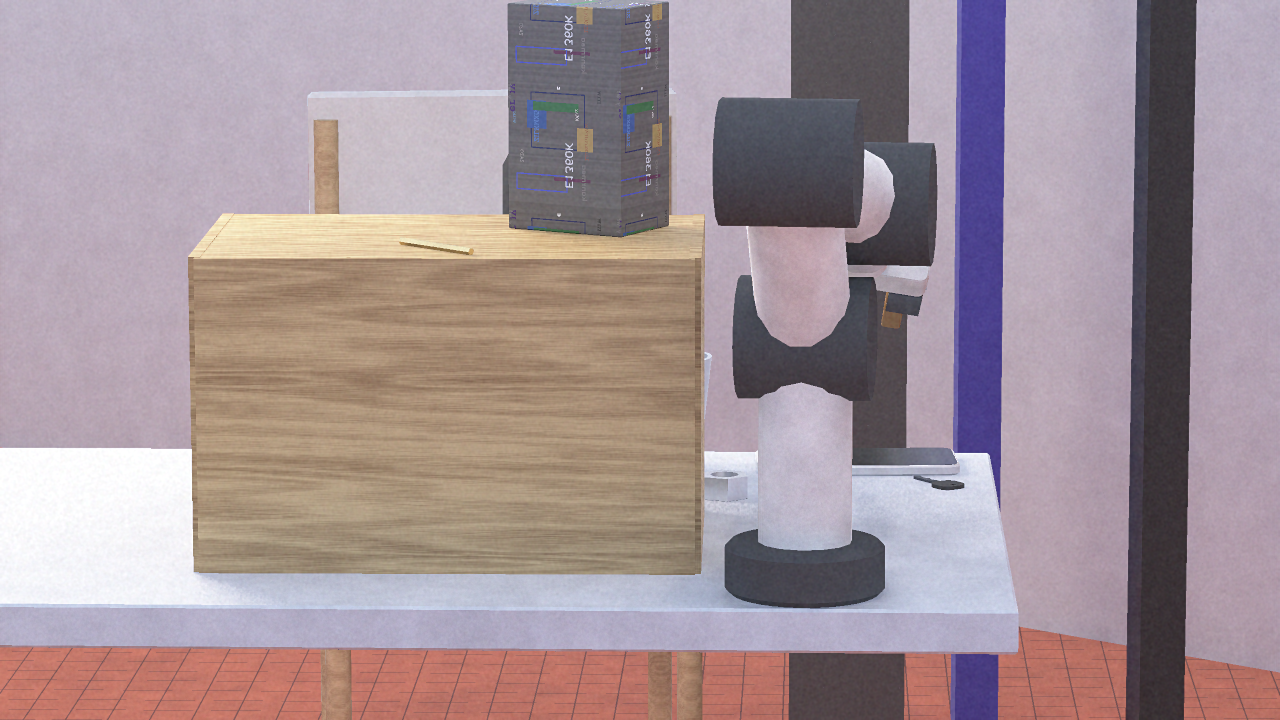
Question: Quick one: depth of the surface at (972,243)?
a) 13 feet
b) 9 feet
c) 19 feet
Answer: c

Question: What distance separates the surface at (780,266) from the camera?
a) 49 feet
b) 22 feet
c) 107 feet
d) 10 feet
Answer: d

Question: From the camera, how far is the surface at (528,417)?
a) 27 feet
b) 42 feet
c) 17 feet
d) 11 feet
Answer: d

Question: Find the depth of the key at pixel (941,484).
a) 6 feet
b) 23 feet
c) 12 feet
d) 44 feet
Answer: c

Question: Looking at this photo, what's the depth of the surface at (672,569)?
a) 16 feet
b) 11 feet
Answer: b

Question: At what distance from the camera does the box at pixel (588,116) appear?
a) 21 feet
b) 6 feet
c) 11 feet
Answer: c

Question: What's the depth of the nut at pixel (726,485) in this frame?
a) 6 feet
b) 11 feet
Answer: b

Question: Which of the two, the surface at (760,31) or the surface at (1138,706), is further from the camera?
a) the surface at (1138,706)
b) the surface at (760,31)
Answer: b

